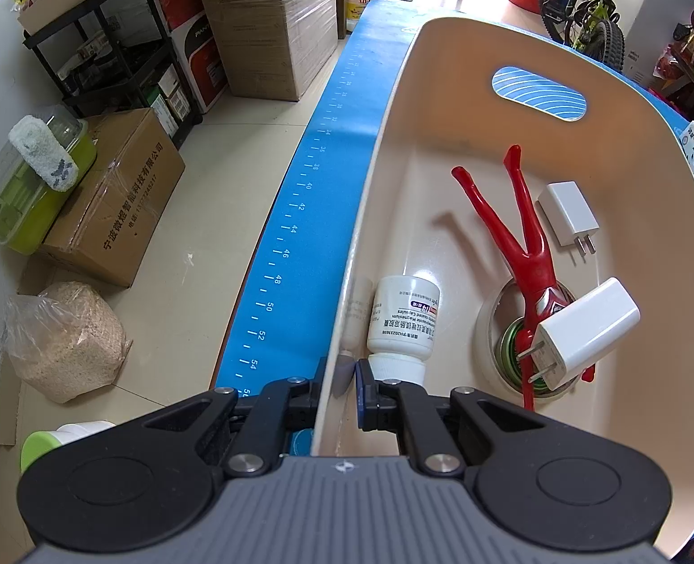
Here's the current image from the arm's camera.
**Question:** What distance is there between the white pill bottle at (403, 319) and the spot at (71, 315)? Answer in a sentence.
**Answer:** distance from the white pill bottle at (403, 319) to the spot at (71, 315) is roughly 70.2 cm

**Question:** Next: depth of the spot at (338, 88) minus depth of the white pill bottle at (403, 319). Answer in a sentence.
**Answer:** The spot at (338, 88) is more remote from the camera than the white pill bottle at (403, 319) by 11.9 cm.

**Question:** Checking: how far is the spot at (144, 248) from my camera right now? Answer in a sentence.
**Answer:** In camera coordinates, the spot at (144, 248) has a depth of 73.9 cm.

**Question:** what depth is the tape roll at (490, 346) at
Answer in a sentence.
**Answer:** The distance between the lens and the tape roll at (490, 346) is 20.3 cm.

